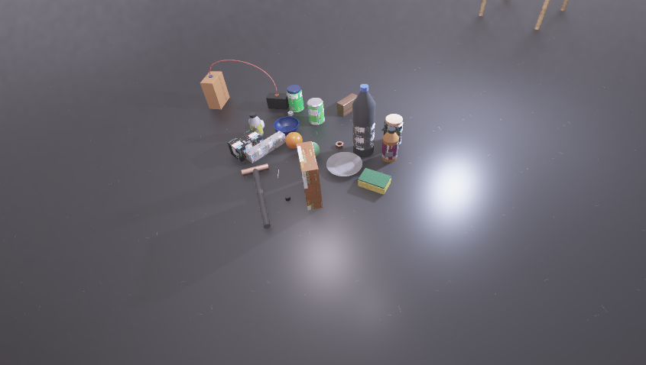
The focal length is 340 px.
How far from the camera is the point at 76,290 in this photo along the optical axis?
1.10 m

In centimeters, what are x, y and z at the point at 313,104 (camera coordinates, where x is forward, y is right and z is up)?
(154.4, -4.1, 35.3)

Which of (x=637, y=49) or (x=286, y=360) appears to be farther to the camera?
(x=637, y=49)

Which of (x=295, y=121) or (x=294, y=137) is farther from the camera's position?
(x=295, y=121)

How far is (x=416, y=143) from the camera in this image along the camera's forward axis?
147.3cm

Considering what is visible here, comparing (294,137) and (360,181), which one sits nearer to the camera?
(360,181)

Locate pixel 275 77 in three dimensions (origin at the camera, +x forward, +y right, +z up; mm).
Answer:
(1967, -273, 609)

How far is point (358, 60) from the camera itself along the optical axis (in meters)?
2.03

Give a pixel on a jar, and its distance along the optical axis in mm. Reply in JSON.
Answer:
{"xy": [295, 98], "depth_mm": 1639}

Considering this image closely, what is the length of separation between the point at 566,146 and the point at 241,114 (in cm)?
145.5

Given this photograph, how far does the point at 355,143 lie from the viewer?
1.41 m

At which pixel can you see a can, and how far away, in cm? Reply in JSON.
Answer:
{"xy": [316, 111], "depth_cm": 155.7}

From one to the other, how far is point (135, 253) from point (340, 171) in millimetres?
804

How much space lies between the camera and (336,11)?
2.60m

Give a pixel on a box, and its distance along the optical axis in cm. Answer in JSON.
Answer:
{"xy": [244, 143], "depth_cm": 145.3}

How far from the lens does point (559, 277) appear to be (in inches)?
39.79

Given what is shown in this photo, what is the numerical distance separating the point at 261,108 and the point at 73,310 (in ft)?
3.73

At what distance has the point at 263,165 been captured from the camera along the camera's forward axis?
55.58 inches

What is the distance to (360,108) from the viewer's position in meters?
1.27

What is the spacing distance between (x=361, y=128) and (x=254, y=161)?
0.48 meters
